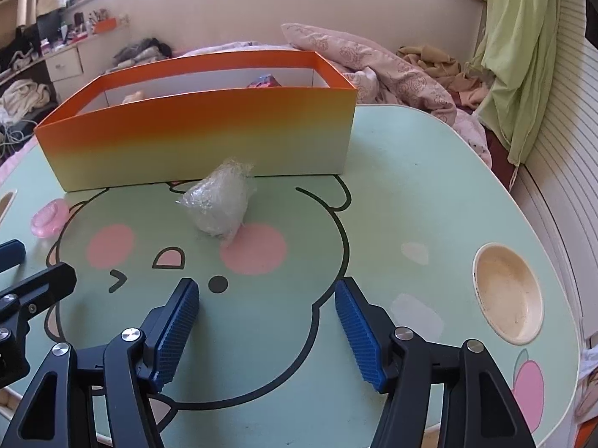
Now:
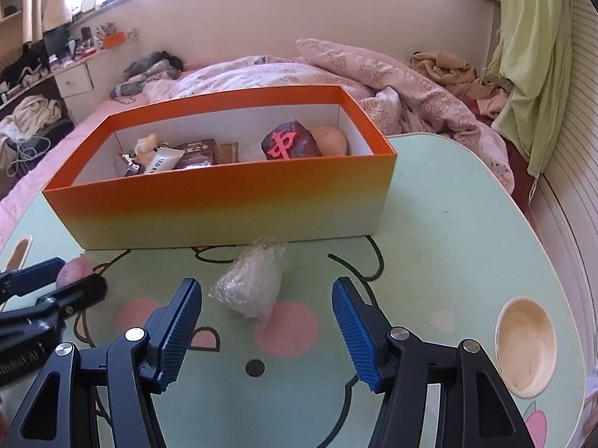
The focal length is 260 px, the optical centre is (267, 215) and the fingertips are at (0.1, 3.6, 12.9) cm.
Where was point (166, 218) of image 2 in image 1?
[146, 148]
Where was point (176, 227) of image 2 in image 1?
[154, 158]
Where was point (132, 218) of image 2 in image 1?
[115, 149]
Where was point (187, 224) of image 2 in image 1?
[165, 154]
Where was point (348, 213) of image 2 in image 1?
[314, 146]
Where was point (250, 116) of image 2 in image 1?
[230, 76]
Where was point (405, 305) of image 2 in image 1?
[374, 234]
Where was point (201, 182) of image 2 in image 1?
[180, 109]
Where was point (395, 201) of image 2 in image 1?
[364, 151]
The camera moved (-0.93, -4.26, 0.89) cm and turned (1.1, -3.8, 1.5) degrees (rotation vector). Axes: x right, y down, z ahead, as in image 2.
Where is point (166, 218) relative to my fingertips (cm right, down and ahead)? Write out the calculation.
Match in image 1: (146, 148)
Lens distortion: too large to triangulate
Depth by eye ≈ 15.8 cm
Right of the camera ≈ -6.5 cm
Down from the camera ≈ 0.2 cm
Offset = (right, down, depth) - fingertips = (-6.5, 0.2, 15.8) - (0.1, 3.6, 12.9) = (-6.6, -3.4, 2.9) cm
Between the fingers? no
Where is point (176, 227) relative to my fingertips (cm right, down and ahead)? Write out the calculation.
Match in image 1: (154, 158)
Lens distortion: too large to triangulate
Depth by eye ≈ 16.4 cm
Right of the camera ≈ -6.0 cm
Down from the camera ≈ 0.8 cm
Offset = (right, down, depth) - fingertips = (-6.0, 0.8, 16.4) - (0.1, 3.6, 12.9) = (-6.1, -2.8, 3.5) cm
Between the fingers? no
